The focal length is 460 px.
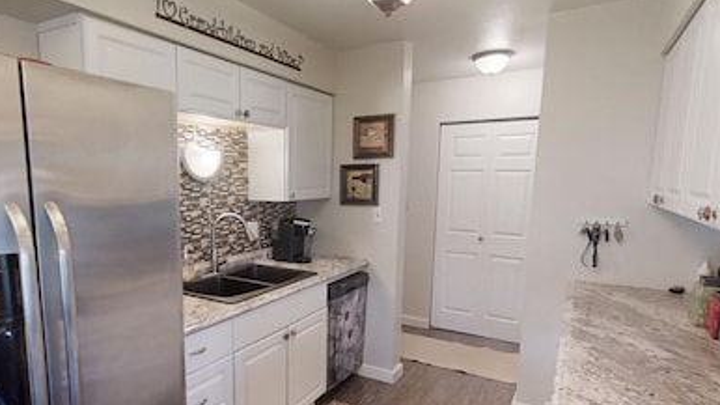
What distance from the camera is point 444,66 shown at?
4.04 m

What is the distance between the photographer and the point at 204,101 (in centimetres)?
217

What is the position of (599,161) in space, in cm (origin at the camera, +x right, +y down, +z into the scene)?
(128, -21, 280)

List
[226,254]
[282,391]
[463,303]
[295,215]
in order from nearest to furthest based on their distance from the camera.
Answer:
1. [282,391]
2. [226,254]
3. [295,215]
4. [463,303]

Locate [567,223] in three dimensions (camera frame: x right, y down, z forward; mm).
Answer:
(1156, 136, 2860)

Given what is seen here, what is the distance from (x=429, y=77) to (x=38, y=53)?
3391mm

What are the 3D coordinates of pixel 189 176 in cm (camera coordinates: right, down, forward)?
(-100, -15, 251)

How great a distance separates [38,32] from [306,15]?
4.67 feet

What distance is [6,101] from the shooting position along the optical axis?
3.08ft

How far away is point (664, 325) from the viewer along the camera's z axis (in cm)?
200

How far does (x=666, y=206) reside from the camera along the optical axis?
2.22 metres

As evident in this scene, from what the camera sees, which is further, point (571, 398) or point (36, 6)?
point (36, 6)

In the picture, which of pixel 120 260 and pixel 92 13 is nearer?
pixel 120 260

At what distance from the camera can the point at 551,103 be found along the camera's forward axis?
2878 millimetres

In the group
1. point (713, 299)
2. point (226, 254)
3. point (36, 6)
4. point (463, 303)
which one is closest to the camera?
point (36, 6)

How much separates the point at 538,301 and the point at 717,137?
157cm

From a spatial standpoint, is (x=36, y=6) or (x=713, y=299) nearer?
(x=36, y=6)

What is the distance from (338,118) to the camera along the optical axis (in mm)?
3439

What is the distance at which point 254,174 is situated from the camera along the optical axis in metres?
3.00

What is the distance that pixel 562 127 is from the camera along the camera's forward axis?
2.86 m

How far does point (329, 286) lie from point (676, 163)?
69.8 inches

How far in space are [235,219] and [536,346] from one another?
2023mm

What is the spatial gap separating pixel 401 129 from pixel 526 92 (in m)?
1.58
